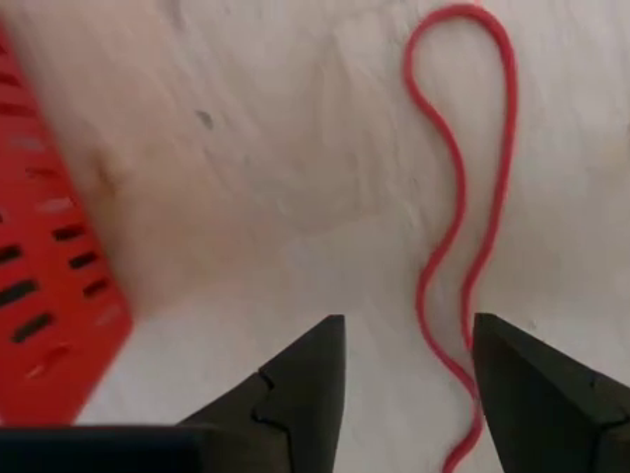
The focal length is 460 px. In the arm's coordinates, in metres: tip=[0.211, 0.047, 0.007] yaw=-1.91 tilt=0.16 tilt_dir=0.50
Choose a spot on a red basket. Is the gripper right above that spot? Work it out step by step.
Red basket: at (23, 320)
Spot straight below the gripper: (408, 313)
Offset right in the image ≈ -0.072 m
Offset up in the image ≈ 0.011 m
Image right, in the arm's axes = (cos(yaw), sin(yaw)) = (cos(-1.91), sin(-1.91)) = (-0.333, -0.943)
Image up, in the arm's axes = (-sin(yaw), cos(yaw)) = (0.943, -0.333)
Move = offset right * image right + offset up * image up = -0.072 * (-0.333, -0.943) + 0.011 * (0.943, -0.333) = (0.034, 0.064) m
Goal = tip + move = (0.211, 0.047) + (0.034, 0.064) = (0.245, 0.111) m
Length of the move = sqrt(0.034^2 + 0.064^2) = 0.072 m
Lined up (within 0.02 m)? 0.072 >= 0.02, so no
